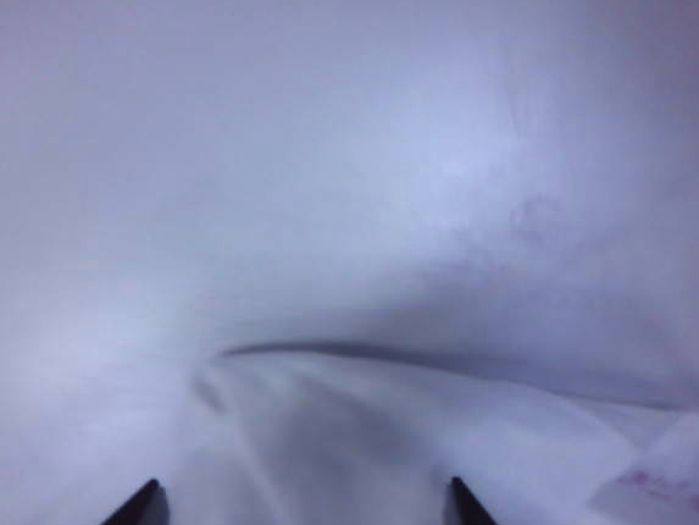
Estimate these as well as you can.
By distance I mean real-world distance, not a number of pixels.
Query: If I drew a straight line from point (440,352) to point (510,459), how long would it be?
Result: approximately 1.1 inches
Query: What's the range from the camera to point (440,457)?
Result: approximately 5.0 inches
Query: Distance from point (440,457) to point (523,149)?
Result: approximately 2.8 inches
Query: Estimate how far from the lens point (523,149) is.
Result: approximately 4.9 inches
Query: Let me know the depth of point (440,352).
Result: approximately 5.0 inches
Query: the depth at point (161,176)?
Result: approximately 5.4 inches
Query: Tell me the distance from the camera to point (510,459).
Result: approximately 4.9 inches
